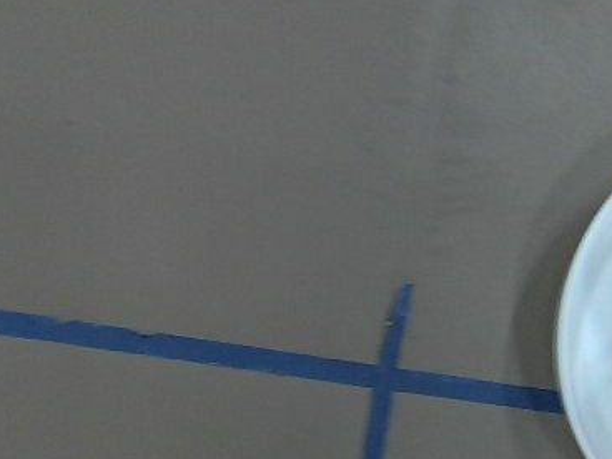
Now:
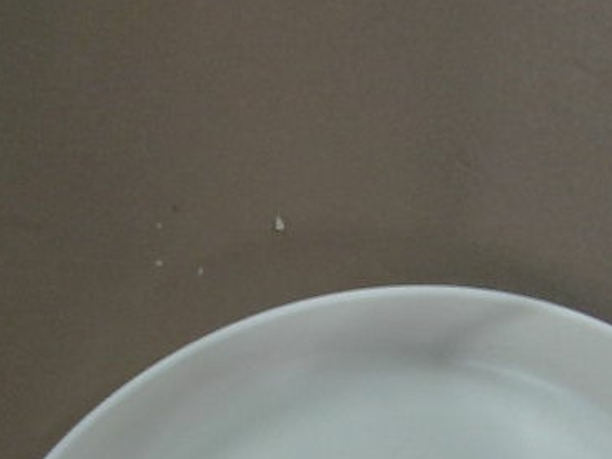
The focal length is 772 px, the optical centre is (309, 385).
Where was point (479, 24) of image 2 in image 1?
out of view
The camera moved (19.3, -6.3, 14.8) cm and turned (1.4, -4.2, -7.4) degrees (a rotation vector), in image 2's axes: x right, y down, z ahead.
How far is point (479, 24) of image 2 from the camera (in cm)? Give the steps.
In image 1: out of view, so can't triangulate
Depth: about 19.0 cm
